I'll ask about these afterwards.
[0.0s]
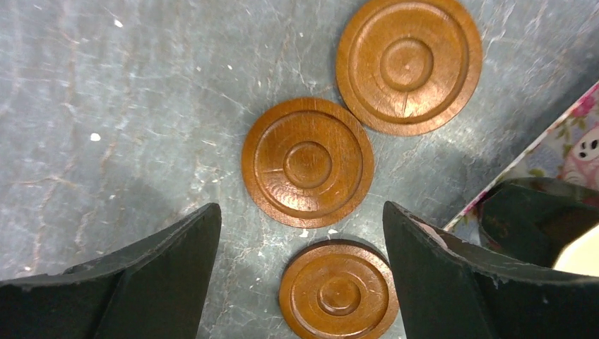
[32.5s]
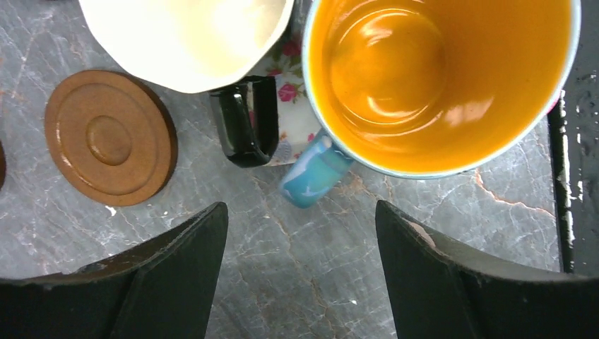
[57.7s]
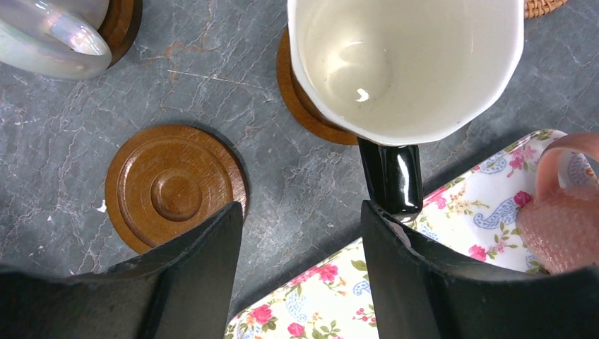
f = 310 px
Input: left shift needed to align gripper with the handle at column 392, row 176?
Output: no
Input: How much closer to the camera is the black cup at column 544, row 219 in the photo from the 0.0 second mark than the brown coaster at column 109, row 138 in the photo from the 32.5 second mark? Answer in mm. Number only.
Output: 67
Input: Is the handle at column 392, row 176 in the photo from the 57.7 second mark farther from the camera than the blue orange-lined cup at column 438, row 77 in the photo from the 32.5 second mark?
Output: no
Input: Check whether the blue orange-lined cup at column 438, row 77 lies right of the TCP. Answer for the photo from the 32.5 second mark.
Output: yes
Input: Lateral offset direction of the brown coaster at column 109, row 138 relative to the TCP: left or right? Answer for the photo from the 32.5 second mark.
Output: left
